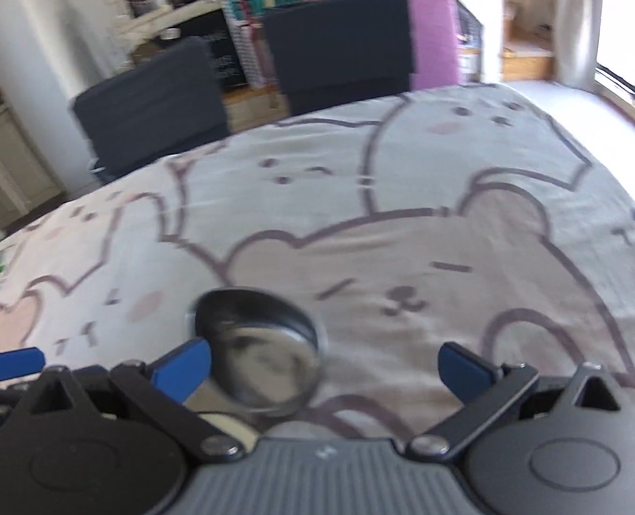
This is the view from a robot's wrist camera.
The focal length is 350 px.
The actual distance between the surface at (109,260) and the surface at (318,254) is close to 11.2 inches.
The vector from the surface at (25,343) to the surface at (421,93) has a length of 27.4 inches.
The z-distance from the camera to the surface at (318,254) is 13.5 inches.
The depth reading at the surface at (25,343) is 13.9 inches.
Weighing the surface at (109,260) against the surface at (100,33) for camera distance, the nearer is the surface at (109,260).
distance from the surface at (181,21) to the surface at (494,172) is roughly 73.7 inches
